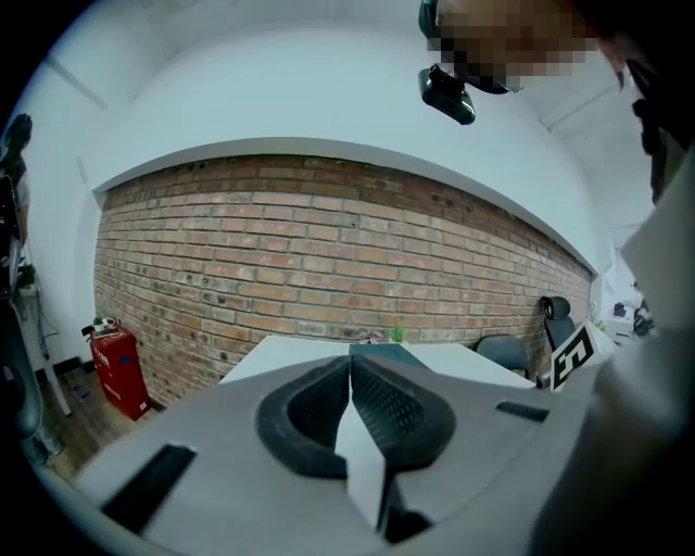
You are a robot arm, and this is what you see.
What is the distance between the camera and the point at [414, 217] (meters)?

0.600 meters.

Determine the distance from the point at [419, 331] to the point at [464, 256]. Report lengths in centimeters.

37.8 centimeters.

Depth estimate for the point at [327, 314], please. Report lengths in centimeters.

56.9 centimeters.

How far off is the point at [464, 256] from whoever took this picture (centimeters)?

62.3 centimeters.

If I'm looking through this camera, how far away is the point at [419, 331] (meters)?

0.603 meters.

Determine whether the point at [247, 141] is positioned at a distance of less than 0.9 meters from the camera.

Yes.

